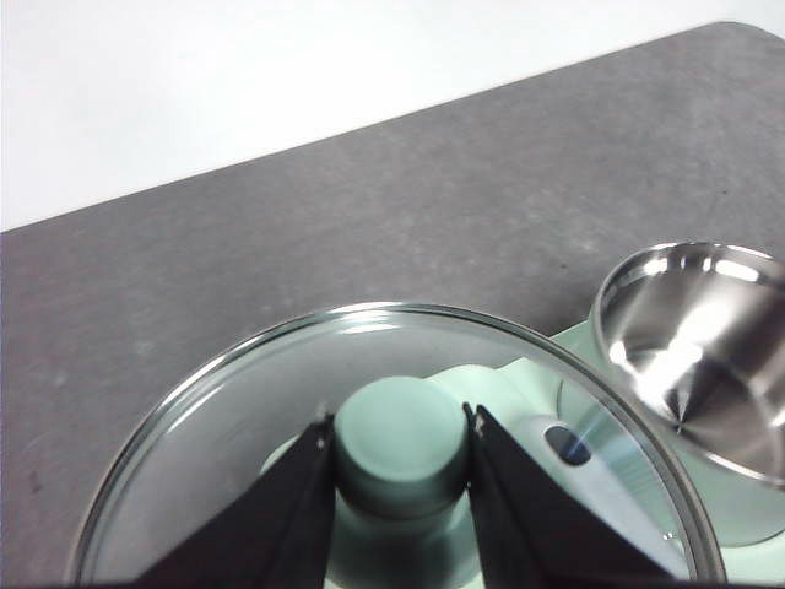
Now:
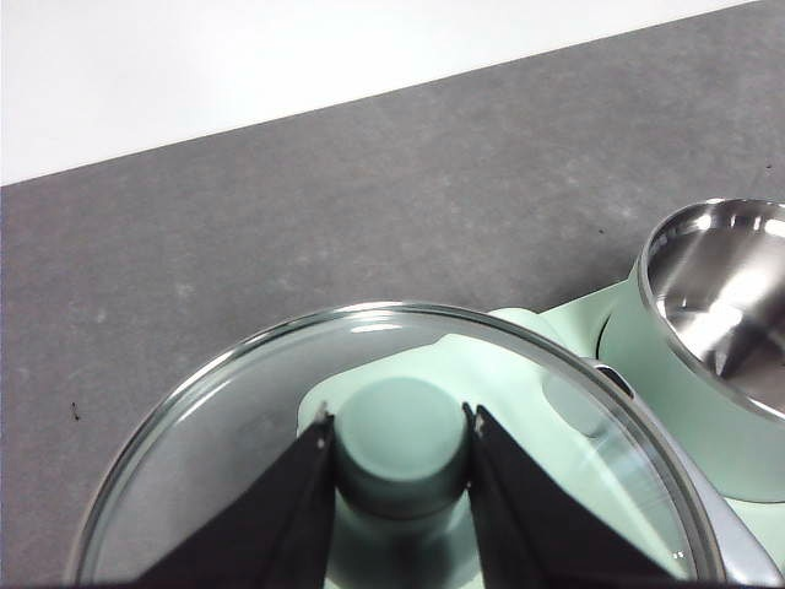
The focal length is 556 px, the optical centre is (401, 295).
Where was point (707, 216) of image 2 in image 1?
[654, 261]
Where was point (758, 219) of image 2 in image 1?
[708, 259]
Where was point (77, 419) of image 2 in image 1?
[38, 489]
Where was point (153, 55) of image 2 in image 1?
[107, 110]
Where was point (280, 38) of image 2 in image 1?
[236, 86]
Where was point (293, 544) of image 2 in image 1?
on the gripper
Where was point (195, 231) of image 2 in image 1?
[156, 284]
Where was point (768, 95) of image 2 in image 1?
[720, 119]
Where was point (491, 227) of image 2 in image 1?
[455, 266]
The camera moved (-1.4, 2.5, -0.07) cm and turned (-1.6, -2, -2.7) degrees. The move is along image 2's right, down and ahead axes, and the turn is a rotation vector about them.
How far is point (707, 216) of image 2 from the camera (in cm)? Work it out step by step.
Match in image 1: (654, 261)
Lens distortion: small
Corrected for the turn = (654, 261) rotated by (1.6, 2, 2.7) degrees = (680, 257)
Shift in y = 257 - 216 = 41 px
Pixels from centre = 257 - 295 = -38 px
Depth = (focal length · move down - pixels from centre · move ahead) / shift = (556 · 2.5 - (-38) · (-0.07)) / 41 = (1390 - 2.66) / 41 = 1387.34 / 41 = 33.8 cm
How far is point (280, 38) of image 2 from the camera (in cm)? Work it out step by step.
Match in image 1: (236, 86)
Lens distortion: small
Corrected for the turn = (236, 86) rotated by (1.6, 2, 2.7) degrees = (266, 63)
Shift in y = 63 - 38 = 25 px
Pixels from centre = 63 - 295 = -232 px
Depth = (focal length · move down - pixels from centre · move ahead) / shift = (556 · 2.5 - (-232) · (-0.07)) / 25 = (1390 - 16.24) / 25 = 1373.76 / 25 = 55.0 cm
